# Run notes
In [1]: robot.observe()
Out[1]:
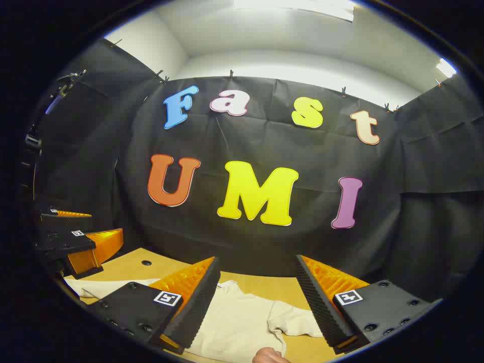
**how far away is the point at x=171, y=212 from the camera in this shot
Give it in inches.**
31.2 inches

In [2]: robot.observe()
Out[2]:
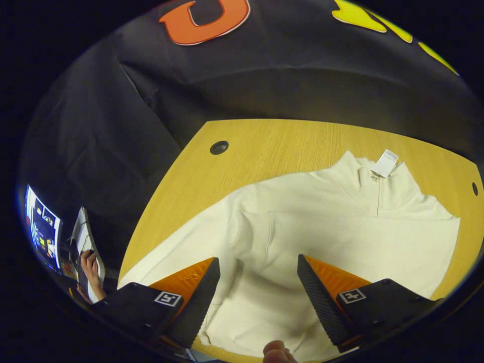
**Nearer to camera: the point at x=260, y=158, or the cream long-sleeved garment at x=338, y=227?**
the cream long-sleeved garment at x=338, y=227

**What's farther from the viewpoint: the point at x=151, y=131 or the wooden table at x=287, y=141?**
the point at x=151, y=131

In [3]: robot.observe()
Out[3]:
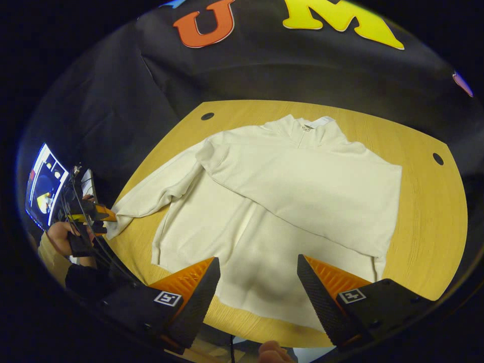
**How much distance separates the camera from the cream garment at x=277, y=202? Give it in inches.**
11.2 inches

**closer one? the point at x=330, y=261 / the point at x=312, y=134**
the point at x=330, y=261

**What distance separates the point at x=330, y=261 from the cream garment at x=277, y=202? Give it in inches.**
6.0 inches

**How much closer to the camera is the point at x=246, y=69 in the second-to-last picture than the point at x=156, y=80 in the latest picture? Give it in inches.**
11.0 inches

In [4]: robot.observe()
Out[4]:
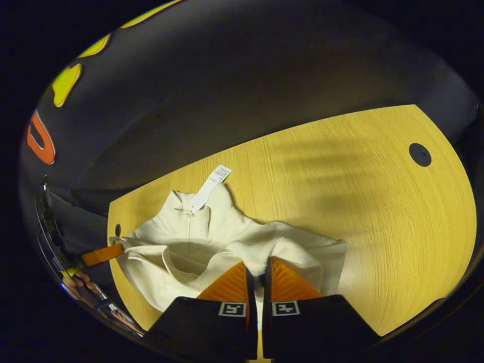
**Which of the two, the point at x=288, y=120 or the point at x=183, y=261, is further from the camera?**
the point at x=288, y=120

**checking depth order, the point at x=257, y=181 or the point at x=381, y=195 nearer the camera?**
the point at x=381, y=195

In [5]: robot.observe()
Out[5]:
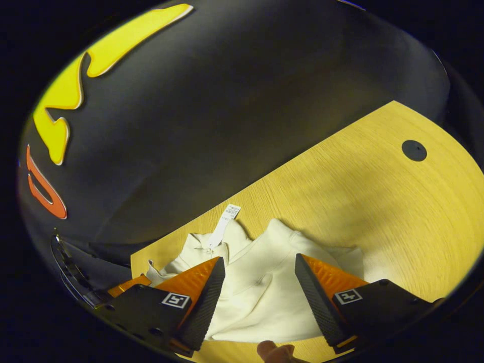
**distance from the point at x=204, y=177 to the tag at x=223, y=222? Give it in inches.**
4.3 inches

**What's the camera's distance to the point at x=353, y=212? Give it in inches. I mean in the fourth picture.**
7.3 inches

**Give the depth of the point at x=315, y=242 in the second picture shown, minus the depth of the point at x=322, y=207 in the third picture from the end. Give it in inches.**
-1.8 inches

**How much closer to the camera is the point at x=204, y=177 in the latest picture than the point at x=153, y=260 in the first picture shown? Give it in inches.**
14.0 inches

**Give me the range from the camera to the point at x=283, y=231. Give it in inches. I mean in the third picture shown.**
9.7 inches

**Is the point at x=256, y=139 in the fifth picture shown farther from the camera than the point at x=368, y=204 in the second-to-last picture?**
yes

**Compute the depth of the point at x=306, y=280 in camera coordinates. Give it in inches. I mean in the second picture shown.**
4.1 inches

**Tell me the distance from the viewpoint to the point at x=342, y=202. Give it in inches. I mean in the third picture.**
9.7 inches

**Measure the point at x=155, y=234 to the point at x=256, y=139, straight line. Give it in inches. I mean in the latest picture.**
16.3 inches

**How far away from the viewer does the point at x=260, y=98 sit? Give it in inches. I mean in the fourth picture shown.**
8.5 inches

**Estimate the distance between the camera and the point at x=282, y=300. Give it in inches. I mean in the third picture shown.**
6.9 inches

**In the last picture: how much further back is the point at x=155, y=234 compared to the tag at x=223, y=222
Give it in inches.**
3.8 inches

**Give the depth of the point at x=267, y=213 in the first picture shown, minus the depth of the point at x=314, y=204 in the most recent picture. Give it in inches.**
20.4 inches

